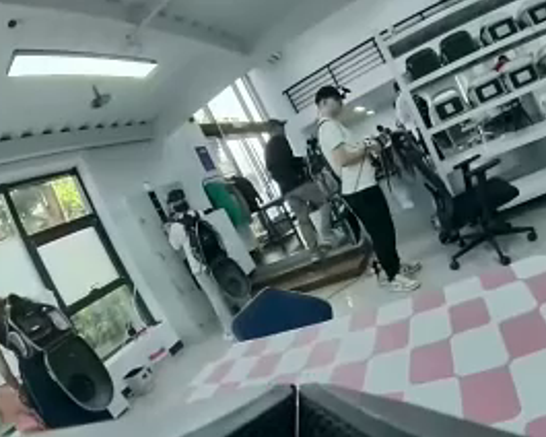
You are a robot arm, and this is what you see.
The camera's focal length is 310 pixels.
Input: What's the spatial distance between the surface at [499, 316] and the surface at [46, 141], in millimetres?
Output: 4051 millimetres.
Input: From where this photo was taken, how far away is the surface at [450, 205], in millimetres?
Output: 1958 millimetres.
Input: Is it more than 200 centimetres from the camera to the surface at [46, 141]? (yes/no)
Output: Yes.
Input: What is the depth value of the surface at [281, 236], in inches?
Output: 193.2 inches.
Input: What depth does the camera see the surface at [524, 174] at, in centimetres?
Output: 280.9 centimetres.
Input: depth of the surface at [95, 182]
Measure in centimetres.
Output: 351.0 centimetres.
